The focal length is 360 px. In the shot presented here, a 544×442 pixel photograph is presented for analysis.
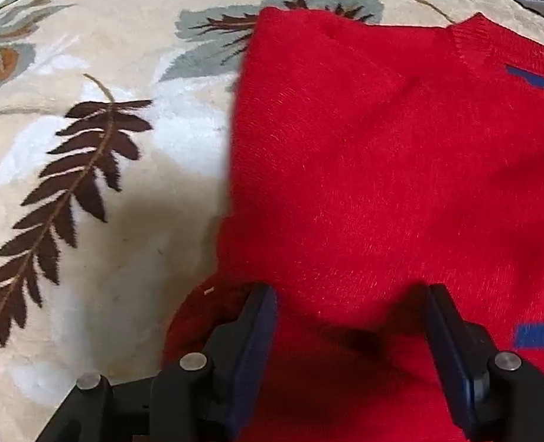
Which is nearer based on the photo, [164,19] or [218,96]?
[218,96]

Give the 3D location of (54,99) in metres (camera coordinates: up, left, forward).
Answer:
(0.073, 0.145, 0.196)

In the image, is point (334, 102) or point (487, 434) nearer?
point (487, 434)

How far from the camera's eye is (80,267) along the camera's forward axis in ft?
0.502

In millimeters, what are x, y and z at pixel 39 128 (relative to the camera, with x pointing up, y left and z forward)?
(52, 147, 186)

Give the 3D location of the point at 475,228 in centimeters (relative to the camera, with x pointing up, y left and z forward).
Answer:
(-0.4, -8.5, 13.6)

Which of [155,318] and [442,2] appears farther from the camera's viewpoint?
[442,2]

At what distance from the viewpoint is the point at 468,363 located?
0.075 meters

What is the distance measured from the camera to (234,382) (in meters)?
0.079

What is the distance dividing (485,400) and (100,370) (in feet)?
0.468

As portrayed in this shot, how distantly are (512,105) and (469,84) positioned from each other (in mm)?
29

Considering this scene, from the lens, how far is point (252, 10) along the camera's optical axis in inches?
9.14

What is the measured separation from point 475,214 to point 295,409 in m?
0.111

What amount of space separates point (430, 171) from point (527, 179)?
0.052m

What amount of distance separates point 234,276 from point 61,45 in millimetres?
228

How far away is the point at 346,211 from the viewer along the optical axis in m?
0.139

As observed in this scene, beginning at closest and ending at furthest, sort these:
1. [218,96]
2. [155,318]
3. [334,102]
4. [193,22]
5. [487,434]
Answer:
1. [487,434]
2. [155,318]
3. [334,102]
4. [218,96]
5. [193,22]

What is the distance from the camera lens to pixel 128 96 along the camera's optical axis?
19.5cm

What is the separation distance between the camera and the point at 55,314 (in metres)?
0.144

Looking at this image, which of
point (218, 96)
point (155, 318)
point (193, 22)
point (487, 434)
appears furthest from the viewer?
point (193, 22)

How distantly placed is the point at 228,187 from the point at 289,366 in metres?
0.085

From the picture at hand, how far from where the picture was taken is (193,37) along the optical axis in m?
0.219

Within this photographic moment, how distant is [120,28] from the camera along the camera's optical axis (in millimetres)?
226
